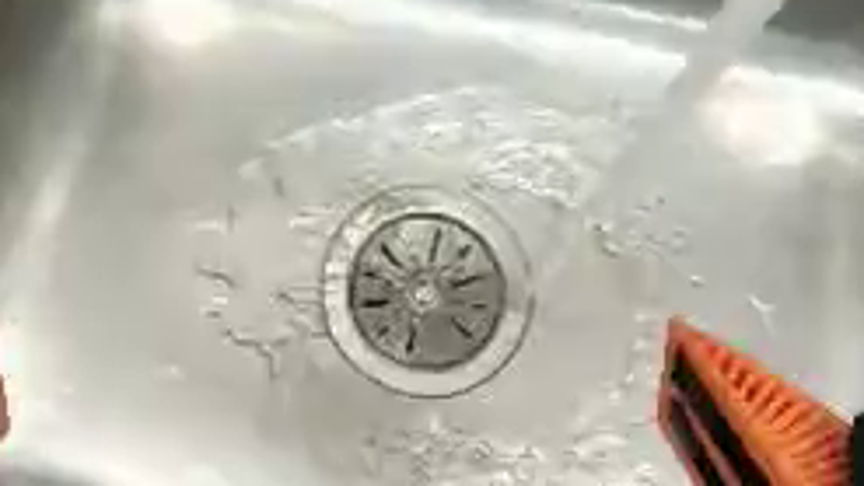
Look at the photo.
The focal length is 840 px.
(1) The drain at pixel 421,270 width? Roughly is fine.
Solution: 108 millimeters.
